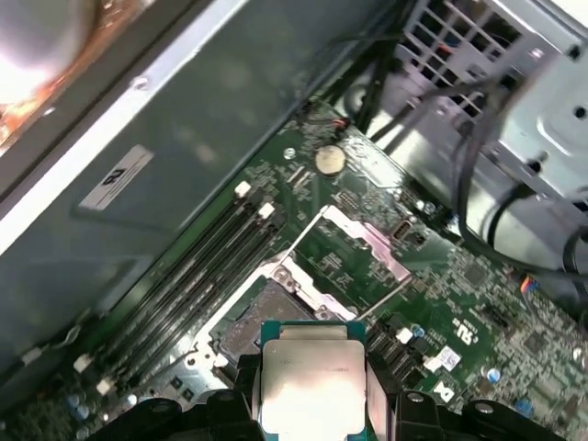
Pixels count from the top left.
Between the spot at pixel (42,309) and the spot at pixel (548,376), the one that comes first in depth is the spot at pixel (42,309).
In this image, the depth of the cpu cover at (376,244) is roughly 24.3 cm.
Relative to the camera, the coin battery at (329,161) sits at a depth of 24.2 cm.
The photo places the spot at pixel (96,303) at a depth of 21.9 cm.
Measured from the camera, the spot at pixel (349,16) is 20.7 cm away.
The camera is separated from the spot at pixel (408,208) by 24.6 cm.
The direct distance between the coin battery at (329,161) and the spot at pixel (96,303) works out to 17.1 cm.
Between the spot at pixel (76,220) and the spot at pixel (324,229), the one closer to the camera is the spot at pixel (76,220).
